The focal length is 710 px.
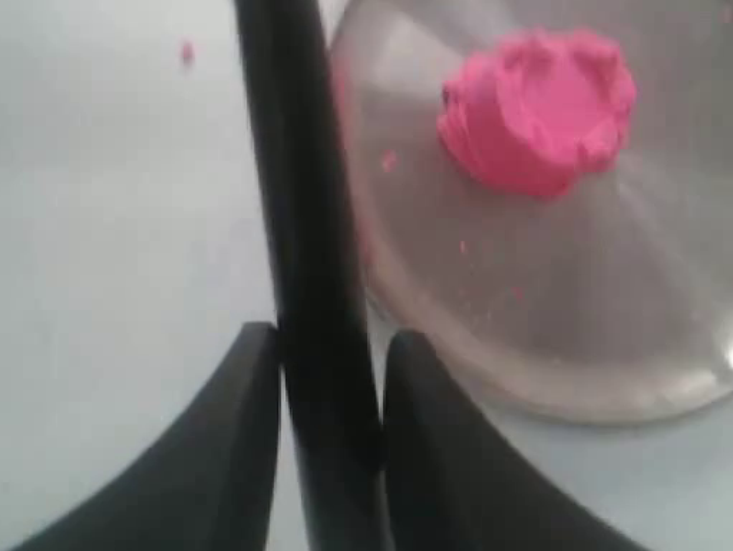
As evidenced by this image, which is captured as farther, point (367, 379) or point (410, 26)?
point (410, 26)

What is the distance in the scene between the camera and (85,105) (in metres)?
0.298

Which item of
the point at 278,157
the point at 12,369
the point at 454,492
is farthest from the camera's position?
the point at 12,369

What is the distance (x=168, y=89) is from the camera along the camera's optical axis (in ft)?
0.998

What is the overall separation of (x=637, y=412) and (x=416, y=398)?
247 millimetres

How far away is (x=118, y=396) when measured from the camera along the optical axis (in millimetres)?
283

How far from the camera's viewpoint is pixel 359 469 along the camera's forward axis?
8.2 cm

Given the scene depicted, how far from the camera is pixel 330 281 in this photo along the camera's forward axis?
0.382ft

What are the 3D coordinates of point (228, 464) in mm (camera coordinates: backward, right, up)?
(-79, -15, -21)

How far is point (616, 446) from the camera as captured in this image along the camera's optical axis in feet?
1.039

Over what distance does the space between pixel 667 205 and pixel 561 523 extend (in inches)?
11.76

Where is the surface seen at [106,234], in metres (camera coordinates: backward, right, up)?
(-0.291, -0.108, 0.017)

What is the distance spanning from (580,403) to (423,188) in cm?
11.5

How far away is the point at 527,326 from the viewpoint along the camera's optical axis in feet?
1.038

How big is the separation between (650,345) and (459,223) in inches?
3.92

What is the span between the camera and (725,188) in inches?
13.51

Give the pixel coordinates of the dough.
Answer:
[538, 106]

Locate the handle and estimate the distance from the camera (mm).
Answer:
(310,234), 116 mm

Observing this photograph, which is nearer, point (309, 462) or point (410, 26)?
point (309, 462)
